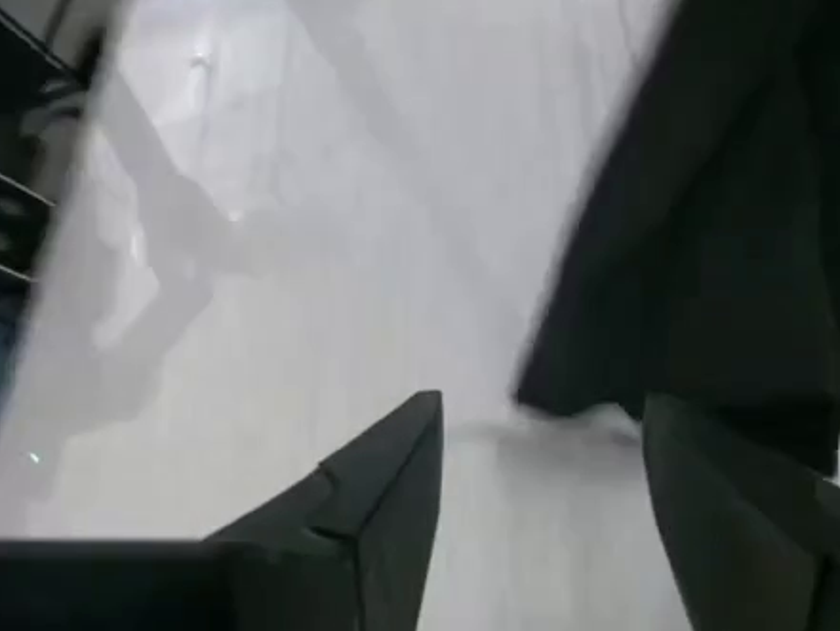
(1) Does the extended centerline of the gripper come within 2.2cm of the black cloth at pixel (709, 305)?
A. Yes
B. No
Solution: B
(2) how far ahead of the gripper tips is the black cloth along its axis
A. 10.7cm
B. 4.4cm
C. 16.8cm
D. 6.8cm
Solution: D
